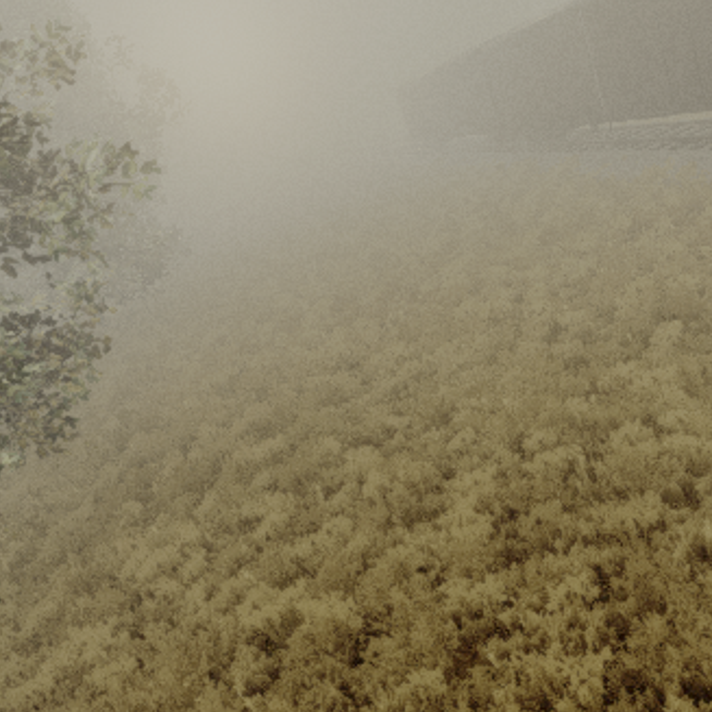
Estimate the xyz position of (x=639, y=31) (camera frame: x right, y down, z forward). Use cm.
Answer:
(784, -888, 1910)

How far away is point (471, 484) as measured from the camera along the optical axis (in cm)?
839

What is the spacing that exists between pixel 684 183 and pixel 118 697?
55.7ft

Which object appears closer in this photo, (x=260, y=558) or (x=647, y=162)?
(x=260, y=558)

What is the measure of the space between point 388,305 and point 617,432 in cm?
936

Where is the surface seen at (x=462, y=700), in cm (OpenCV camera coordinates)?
(89, 282, 554)

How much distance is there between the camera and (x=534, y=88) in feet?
88.7

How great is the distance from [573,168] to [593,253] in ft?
33.9

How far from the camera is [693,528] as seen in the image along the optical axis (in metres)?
6.37

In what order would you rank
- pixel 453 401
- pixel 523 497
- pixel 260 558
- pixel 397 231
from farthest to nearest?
pixel 397 231, pixel 453 401, pixel 260 558, pixel 523 497

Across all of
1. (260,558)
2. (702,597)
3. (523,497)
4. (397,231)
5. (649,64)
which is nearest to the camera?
(702,597)

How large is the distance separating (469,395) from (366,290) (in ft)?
32.7

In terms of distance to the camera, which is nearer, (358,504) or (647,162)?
(358,504)

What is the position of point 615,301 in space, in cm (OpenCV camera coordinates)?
(471, -96, 1238)

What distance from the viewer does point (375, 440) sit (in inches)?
447

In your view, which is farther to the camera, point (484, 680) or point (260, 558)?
point (260, 558)

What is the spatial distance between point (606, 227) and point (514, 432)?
9.49 meters

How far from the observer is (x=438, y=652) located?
6.23 meters

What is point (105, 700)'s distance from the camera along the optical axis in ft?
24.8

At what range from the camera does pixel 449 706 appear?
216 inches

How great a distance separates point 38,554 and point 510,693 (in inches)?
340

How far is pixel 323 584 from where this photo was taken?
311 inches

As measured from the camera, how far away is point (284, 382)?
53.1 feet
